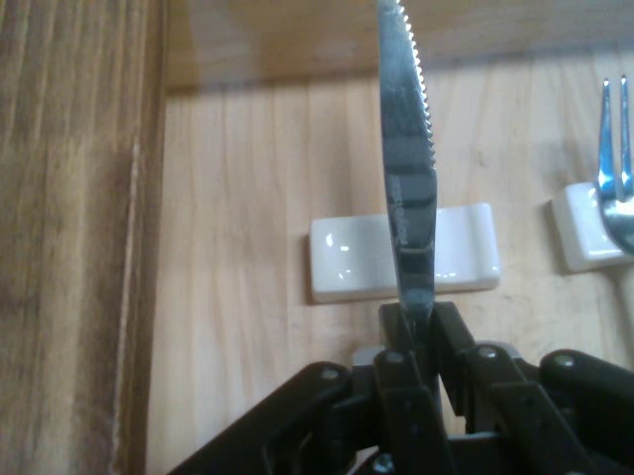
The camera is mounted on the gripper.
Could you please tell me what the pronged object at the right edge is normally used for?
It is normally used for picking up and eating food.
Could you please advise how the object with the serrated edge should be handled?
Keep a steady grip on its handle and keep the serrated edge away from people.
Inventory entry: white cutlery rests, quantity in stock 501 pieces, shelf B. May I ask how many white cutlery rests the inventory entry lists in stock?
501 pieces
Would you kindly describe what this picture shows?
A black gripper holds a serrated metal knife over a white rest on a light wooden surface, with part of a fork on another white rest at the right.
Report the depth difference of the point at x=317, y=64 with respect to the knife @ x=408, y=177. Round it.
About 10 centimetres.
